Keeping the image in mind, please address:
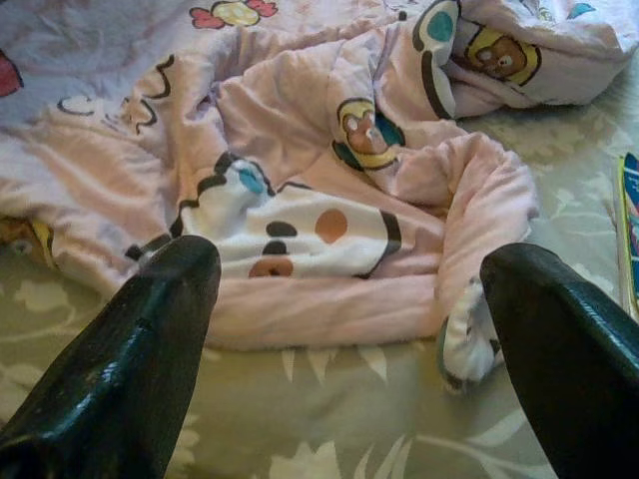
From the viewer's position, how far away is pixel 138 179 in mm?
318

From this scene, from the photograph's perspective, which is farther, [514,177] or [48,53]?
[48,53]

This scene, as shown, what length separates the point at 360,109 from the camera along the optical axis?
0.355 meters

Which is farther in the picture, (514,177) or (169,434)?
(514,177)

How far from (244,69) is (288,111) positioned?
71 mm

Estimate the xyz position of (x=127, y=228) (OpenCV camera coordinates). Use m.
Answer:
(-0.144, -0.009, 0.296)

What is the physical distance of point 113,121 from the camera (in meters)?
0.344

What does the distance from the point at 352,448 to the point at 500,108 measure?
39.5cm

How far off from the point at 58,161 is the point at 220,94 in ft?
0.475

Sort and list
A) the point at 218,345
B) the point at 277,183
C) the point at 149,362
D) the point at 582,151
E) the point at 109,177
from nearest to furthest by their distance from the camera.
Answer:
the point at 149,362, the point at 218,345, the point at 109,177, the point at 277,183, the point at 582,151

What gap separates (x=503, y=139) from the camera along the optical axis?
434mm

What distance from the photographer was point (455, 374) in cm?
23.5

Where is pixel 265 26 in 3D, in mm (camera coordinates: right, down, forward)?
(-77, -281, 528)

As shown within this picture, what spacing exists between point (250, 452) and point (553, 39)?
44.5cm

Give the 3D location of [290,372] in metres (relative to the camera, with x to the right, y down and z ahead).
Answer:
(-0.023, 0.092, 0.279)

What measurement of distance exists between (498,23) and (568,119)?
0.152 meters

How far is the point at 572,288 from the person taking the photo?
7.1cm

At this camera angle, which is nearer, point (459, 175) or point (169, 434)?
point (169, 434)

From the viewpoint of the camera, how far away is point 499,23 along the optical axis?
1.242 feet

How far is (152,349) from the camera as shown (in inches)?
2.47

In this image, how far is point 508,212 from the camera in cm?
27.5

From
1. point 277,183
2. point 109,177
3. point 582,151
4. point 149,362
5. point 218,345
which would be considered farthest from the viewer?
point 582,151

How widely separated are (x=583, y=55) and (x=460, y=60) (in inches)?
4.75
